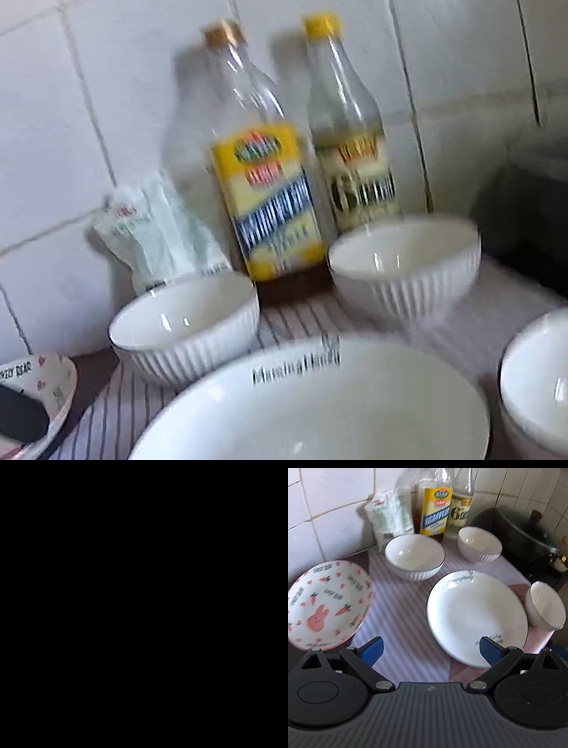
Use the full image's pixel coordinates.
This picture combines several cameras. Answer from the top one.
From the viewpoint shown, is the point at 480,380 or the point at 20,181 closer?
the point at 480,380

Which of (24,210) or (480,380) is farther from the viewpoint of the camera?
(24,210)

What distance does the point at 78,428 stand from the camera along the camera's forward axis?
1.330 feet

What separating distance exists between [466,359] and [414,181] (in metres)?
0.263

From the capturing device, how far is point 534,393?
0.244 metres

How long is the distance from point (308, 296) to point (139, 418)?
0.192 metres

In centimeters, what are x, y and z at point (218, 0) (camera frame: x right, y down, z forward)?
(-6.4, -22.0, 49.3)

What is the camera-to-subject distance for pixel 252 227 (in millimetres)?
488

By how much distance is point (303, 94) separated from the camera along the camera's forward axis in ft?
1.750

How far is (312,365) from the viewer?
359 mm

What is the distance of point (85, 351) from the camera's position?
55.1 cm

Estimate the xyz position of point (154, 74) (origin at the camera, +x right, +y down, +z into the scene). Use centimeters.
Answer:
(-12.2, -15.1, 50.2)

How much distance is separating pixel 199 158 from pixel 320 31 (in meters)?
0.164

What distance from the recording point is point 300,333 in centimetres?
45.3

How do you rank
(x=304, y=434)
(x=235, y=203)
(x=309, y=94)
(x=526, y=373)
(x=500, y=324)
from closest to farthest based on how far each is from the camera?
1. (x=526, y=373)
2. (x=304, y=434)
3. (x=500, y=324)
4. (x=235, y=203)
5. (x=309, y=94)

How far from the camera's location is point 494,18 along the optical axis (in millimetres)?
548

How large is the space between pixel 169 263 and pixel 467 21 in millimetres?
391

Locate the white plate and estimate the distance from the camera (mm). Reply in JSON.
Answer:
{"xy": [305, 457], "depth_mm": 303}
